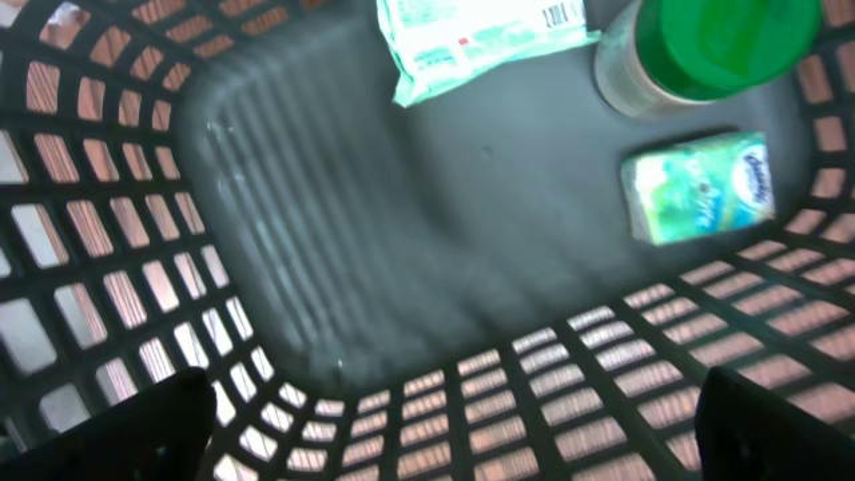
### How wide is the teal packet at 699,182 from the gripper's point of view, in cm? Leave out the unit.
5.4

